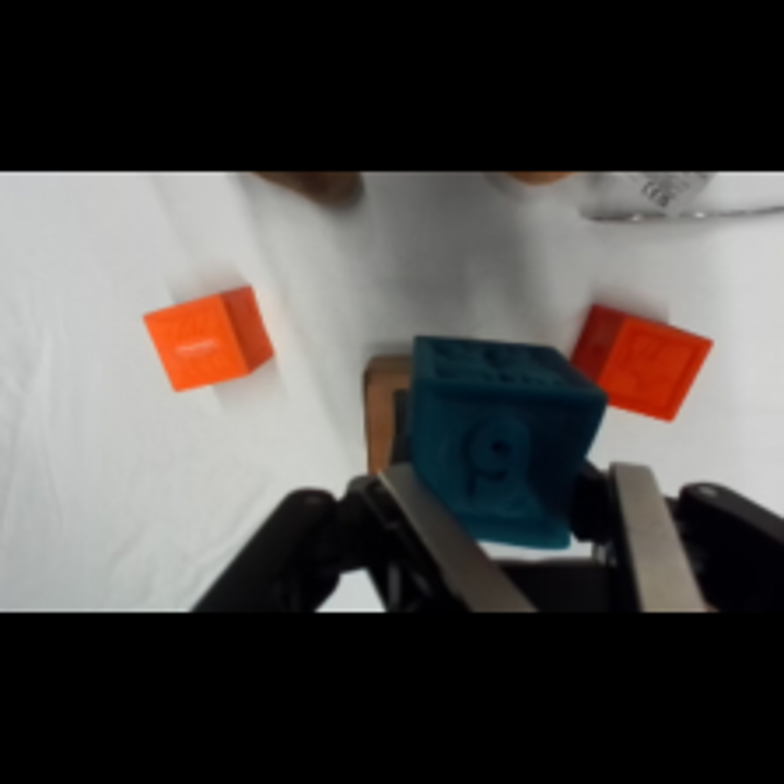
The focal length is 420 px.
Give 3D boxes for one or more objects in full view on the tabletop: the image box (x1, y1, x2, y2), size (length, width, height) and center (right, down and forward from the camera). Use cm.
1. orange cube block: [570, 308, 714, 420]; [6.3, 5.6, 4.6]; [15.8, -2.1, 28.3] cm
2. orange cube block: [144, 287, 273, 392]; [5.7, 5.3, 5.1]; [-12.0, -3.8, 29.4] cm

